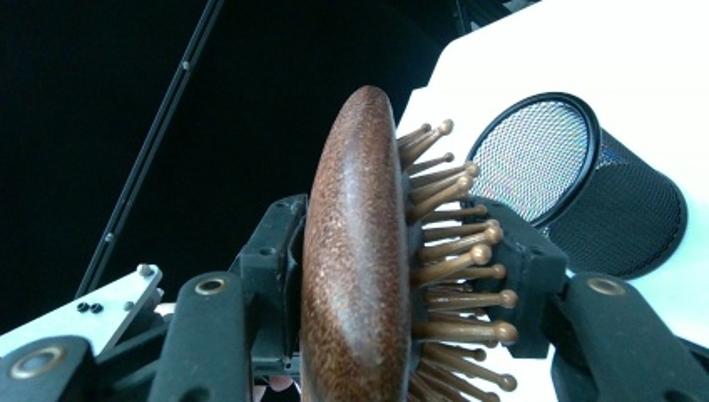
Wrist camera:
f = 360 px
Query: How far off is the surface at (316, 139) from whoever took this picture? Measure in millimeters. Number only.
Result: 1314
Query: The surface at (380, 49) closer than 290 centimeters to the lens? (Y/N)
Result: Y
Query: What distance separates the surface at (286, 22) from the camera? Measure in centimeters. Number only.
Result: 122.3
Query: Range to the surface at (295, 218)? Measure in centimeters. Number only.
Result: 9.5
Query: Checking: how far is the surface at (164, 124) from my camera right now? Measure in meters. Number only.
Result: 1.069
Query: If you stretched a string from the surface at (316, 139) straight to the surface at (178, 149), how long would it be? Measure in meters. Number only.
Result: 0.459
